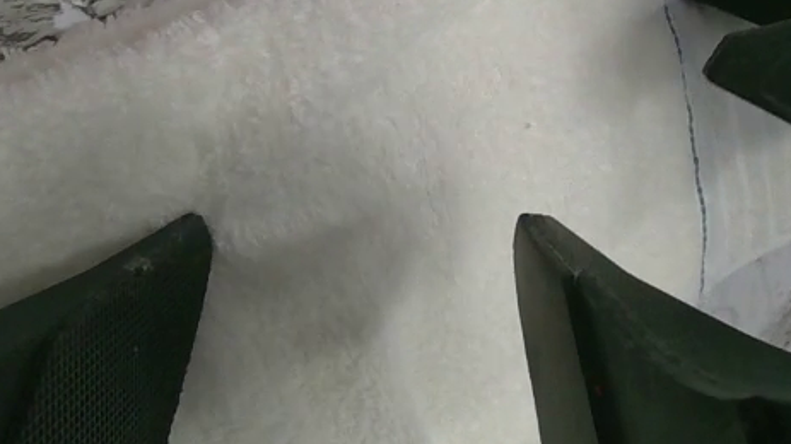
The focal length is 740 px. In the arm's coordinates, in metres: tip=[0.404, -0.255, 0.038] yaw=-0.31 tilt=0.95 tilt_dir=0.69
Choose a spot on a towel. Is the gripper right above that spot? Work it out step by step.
Towel: pixel (414, 86)
Where the gripper would land: (314, 216)
Offset right in the image: about 0.027 m
Offset up in the image: about 0.028 m
Image right, in the arm's axes = (cos(yaw), sin(yaw)) = (cos(-0.31), sin(-0.31)) = (0.952, -0.305)
Image up, in the arm's axes = (-sin(yaw), cos(yaw)) = (0.305, 0.952)
Move = offset right * image right + offset up * image up = 0.027 * (0.952, -0.305) + 0.028 * (0.305, 0.952) = (0.034, 0.018) m
New position = tip + move = (0.404, -0.255) + (0.034, 0.018) = (0.438, -0.237) m
Distance to move = sqrt(0.034^2 + 0.018^2) = 0.038 m
Lined up (within 0.02 m)? 0.038 >= 0.02, so no
